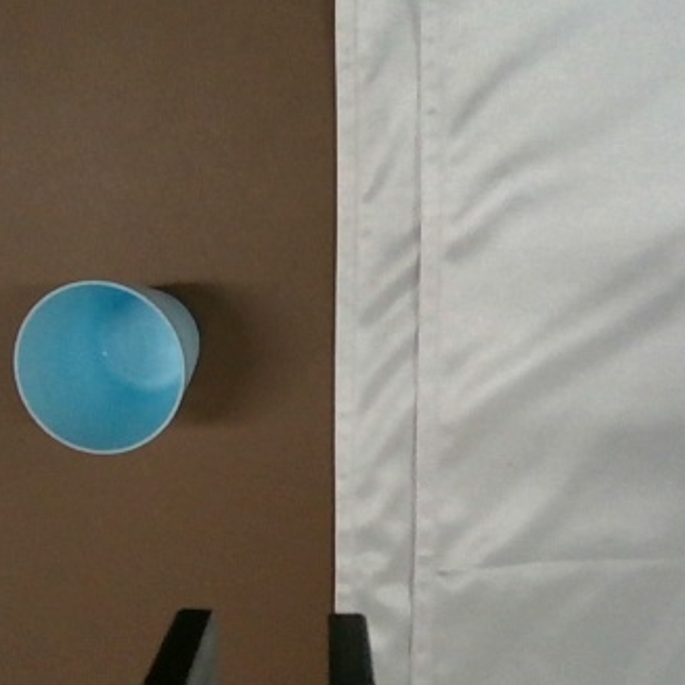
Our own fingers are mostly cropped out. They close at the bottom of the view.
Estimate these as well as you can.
How much more must the gripper move forward for its fingers to be level with the cloth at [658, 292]?
A: 14.9 centimeters B: 25.6 centimeters
B
Across and up/down, how far is the blue cup from where the TCP is pointing?
A: right by 10.4 centimeters; up by 5.2 centimeters B: left by 10.4 centimeters; up by 5.2 centimeters C: right by 10.4 centimeters; down by 5.2 centimeters D: left by 10.4 centimeters; down by 5.2 centimeters
B
What planar move lines the claw up with the cloth, no forward motion?
A: right by 18.3 centimeters; up by 8.3 centimeters B: right by 18.3 centimeters; down by 8.3 centimeters C: left by 18.3 centimeters; up by 8.3 centimeters D: left by 18.3 centimeters; down by 8.3 centimeters
A
Measured only along the gripper's pointing direction, how far away from the fingertips is the blue cup?
A: 27.5 centimeters B: 13.6 centimeters
A
